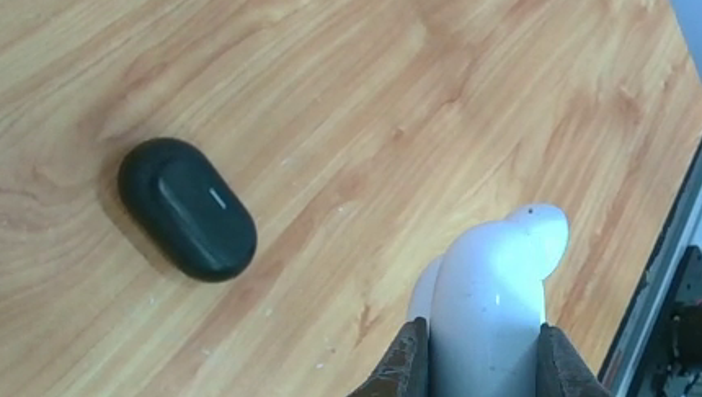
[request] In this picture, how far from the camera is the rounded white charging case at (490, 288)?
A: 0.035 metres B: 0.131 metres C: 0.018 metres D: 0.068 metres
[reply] B: 0.131 metres
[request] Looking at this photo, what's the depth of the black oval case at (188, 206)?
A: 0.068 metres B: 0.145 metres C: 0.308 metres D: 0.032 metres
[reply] C: 0.308 metres
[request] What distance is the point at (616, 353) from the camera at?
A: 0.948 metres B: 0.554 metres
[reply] B: 0.554 metres
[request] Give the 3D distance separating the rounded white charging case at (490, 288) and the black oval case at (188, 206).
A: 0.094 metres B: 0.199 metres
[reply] B: 0.199 metres
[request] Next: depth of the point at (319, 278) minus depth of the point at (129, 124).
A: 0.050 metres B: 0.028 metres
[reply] A: 0.050 metres
